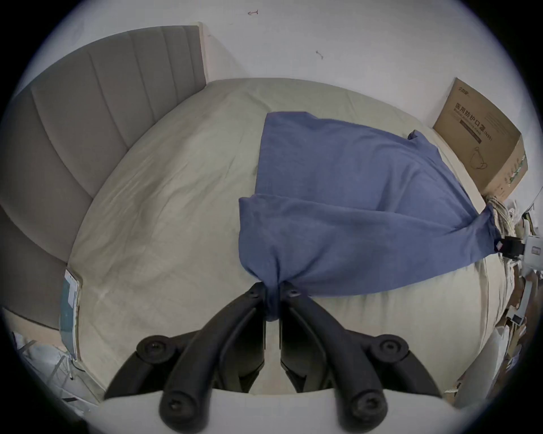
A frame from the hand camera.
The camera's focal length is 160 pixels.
Q1. Not the pixel distance, the real one: how far is the spot at (x=395, y=299) from the spot at (x=197, y=296)?
A1. approximately 9.1 inches

Q2. How far back from the lens is the spot at (x=331, y=199)?
A2. approximately 8.3 inches

Q3. depth of the spot at (x=355, y=337)
A3. approximately 2.0 inches

Q4. What's the camera depth reading for the spot at (x=216, y=222)?
A4. approximately 7.5 inches

Q5. checking depth order, the spot at (x=222, y=212) or the spot at (x=348, y=299) nearer the camera?
A5. the spot at (x=348, y=299)

